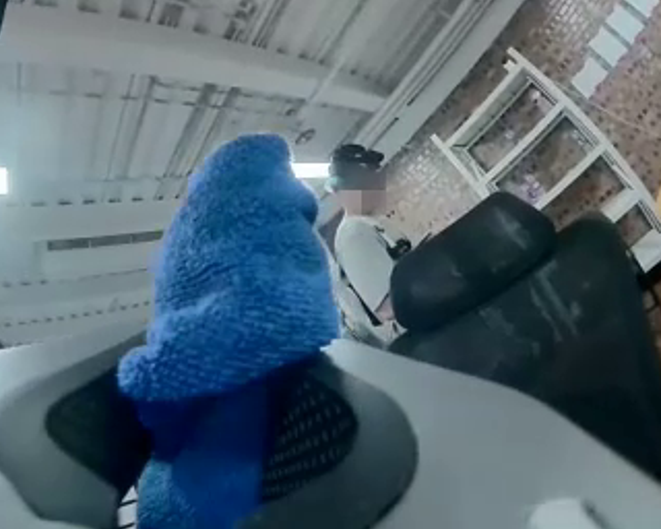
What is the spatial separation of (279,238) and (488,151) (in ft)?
10.026

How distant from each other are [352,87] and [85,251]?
2829 mm

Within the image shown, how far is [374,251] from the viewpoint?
101.1 centimetres

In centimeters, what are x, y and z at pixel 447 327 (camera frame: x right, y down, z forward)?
(23.9, 13.2, 69.1)

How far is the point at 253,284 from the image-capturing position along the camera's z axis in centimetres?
7.6

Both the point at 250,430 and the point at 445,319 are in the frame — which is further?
the point at 445,319

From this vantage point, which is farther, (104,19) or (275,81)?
(275,81)

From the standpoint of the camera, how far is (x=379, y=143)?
130.34 inches

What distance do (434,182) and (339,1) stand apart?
189.8cm

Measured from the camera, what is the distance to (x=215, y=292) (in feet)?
0.243

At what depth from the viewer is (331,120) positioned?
3.041 m

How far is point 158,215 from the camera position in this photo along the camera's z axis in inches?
106.17

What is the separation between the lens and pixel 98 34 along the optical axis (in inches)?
34.68

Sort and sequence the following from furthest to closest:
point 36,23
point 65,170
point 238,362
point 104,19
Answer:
point 65,170 > point 104,19 > point 36,23 > point 238,362

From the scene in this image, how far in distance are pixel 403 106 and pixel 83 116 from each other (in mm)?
2846

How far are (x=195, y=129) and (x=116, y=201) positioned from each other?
109.3cm

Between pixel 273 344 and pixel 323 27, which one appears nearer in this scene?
pixel 273 344

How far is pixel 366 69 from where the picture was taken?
2.636 metres

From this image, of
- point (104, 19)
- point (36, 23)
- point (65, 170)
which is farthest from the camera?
point (65, 170)

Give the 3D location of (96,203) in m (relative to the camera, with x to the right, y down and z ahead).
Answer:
(-2.066, -0.449, 2.239)

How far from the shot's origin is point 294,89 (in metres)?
1.973

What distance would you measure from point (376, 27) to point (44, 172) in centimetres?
295.0

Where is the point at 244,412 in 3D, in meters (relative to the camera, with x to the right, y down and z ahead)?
(-0.020, 0.040, 0.082)
